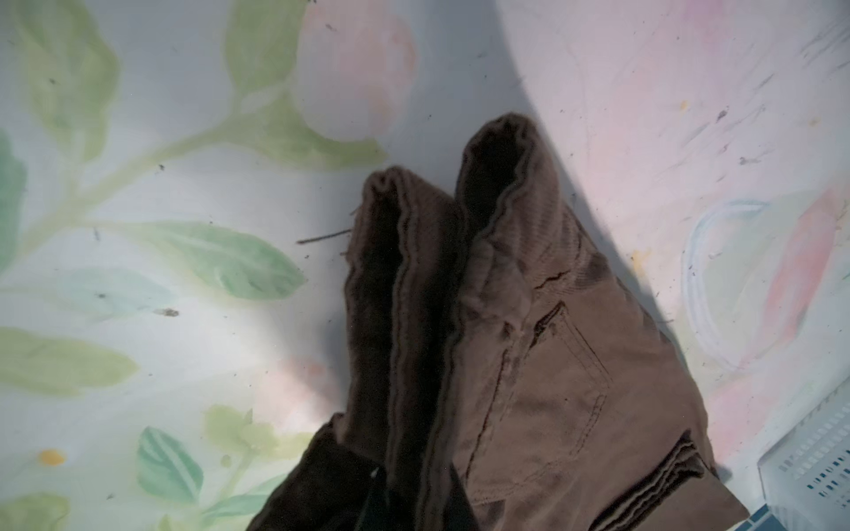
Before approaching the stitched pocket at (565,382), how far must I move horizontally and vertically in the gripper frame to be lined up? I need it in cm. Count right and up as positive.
[10.4, -5.6]
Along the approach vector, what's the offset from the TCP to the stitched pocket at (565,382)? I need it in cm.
9.0
